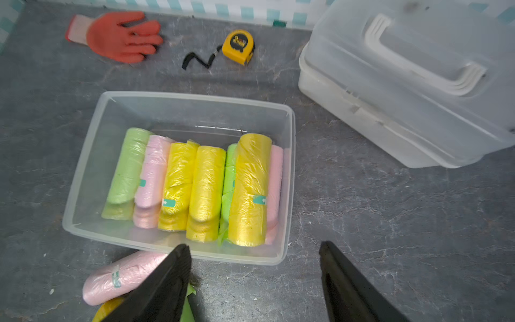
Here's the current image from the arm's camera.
Of the tape measure located at (238, 47) and the yellow roll located at (247, 212), the one nearer the lens is the yellow roll.
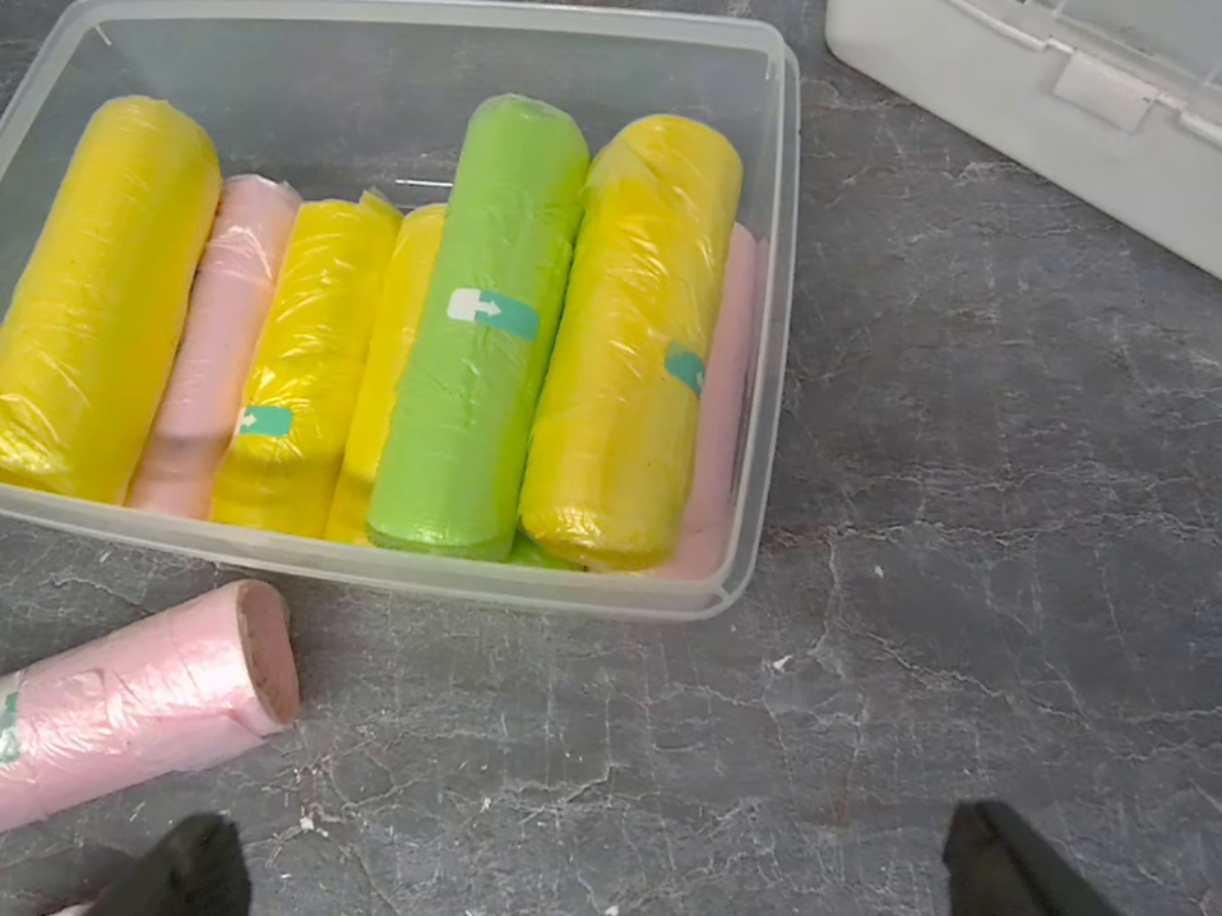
Of the storage box located at (337, 89) and the yellow roll located at (73, 361), the one nearer the lens is the yellow roll.
